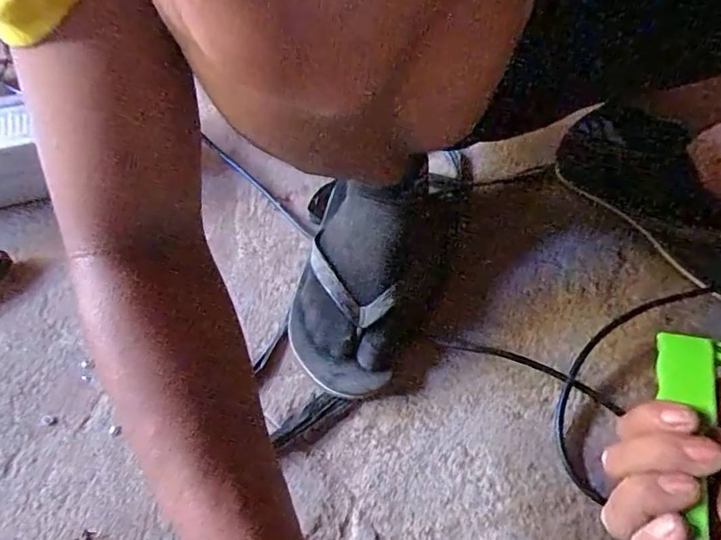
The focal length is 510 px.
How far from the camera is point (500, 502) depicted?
0.392m

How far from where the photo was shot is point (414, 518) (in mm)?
379

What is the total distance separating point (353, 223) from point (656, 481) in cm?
30.6

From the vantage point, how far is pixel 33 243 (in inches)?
19.25

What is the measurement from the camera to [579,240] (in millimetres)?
557

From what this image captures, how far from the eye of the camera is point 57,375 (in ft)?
1.351

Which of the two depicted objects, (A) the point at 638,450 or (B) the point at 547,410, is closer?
(A) the point at 638,450

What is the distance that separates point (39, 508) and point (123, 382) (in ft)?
0.669

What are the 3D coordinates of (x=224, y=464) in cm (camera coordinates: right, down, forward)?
(-6.7, 9.6, 23.7)

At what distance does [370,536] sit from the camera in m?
0.367

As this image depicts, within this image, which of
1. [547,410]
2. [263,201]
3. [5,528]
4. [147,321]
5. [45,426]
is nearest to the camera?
[147,321]

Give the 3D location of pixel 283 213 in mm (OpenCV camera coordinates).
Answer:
(-82, -57, 538)

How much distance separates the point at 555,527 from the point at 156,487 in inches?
11.99

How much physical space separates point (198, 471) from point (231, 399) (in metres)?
0.043

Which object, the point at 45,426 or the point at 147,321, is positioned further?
the point at 45,426

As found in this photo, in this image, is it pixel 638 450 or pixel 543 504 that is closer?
pixel 638 450

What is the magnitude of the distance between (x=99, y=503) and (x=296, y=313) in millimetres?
215

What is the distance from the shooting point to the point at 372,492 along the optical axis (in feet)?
1.270

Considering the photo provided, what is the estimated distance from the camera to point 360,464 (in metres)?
0.399

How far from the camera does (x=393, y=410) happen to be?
1.400ft

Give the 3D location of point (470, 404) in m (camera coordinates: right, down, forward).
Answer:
(0.094, 0.118, 0.437)

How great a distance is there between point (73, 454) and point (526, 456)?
363mm

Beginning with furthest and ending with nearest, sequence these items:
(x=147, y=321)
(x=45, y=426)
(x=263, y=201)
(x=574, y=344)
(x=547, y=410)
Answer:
(x=263, y=201)
(x=574, y=344)
(x=547, y=410)
(x=45, y=426)
(x=147, y=321)
